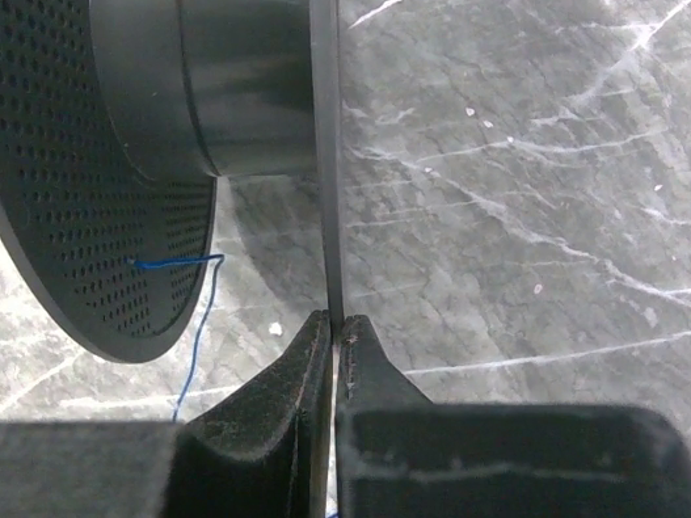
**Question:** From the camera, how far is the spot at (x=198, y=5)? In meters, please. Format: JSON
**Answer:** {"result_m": 0.169}

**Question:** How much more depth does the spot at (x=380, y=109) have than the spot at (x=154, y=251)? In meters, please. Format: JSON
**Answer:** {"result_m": 0.080}

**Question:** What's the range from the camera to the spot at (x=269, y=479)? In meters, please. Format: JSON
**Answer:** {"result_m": 0.047}

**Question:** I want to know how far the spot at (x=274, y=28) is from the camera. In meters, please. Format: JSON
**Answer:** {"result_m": 0.170}

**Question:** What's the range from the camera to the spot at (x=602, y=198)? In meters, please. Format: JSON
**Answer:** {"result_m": 0.272}

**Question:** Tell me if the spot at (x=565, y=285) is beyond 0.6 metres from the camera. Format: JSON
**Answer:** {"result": false}

